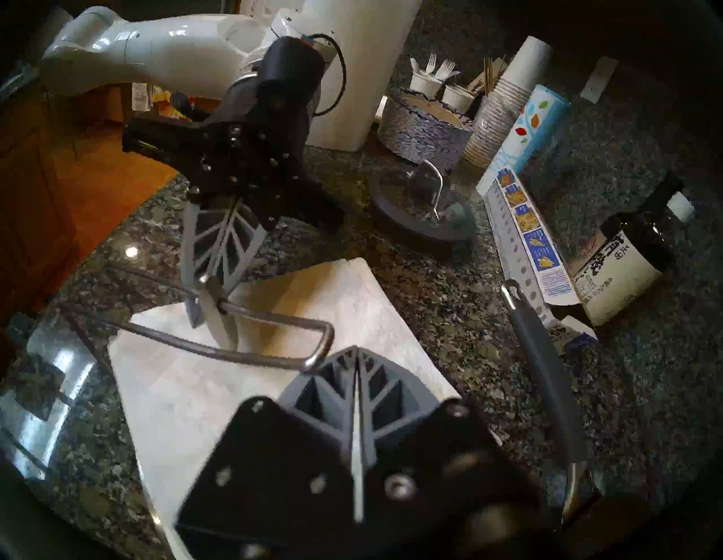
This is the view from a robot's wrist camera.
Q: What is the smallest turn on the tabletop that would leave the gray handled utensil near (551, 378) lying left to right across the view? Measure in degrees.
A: around 71°
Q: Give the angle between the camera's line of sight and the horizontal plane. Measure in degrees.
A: around 46°
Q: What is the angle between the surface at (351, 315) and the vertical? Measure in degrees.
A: around 76°
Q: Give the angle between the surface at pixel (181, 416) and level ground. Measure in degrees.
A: around 16°
